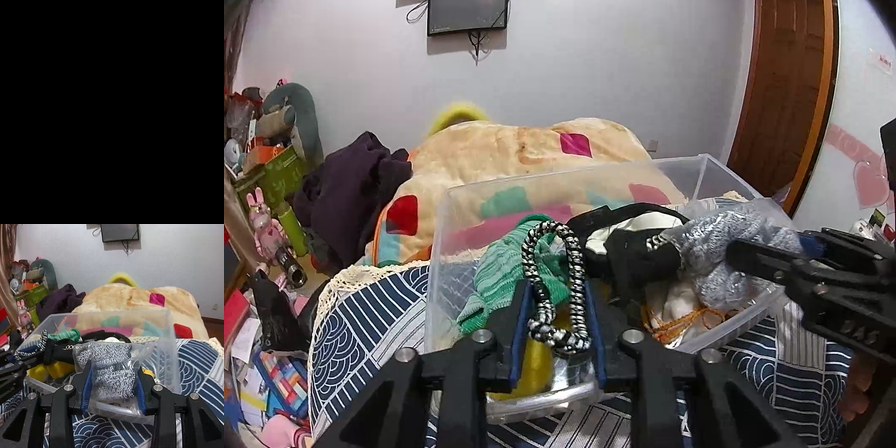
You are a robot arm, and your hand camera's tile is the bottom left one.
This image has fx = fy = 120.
Operator: How far is the point at column 142, row 243 from where the picture was taken, in centimeters? Round it.
Robot: 102 cm
Operator: The bagged grey knit at pixel column 113, row 364 and the point at column 120, row 424: distance, in centimeters? Round it.
Robot: 9 cm
Operator: Does the point at column 40, row 285 appear deeper in the image than the bagged grey knit at pixel column 113, row 364? Return a boolean.
Robot: True
Operator: Does the point at column 211, row 322 or the point at column 188, row 268 sit farther from the camera?
Robot: The point at column 211, row 322
Operator: Does the point at column 120, row 424 appear closer to the camera than the point at column 185, row 242 in this picture? Return a boolean.
Robot: True
Operator: Checking: how far is the point at column 208, row 291 from my camera right now, in centimeters? Round it.
Robot: 112 cm
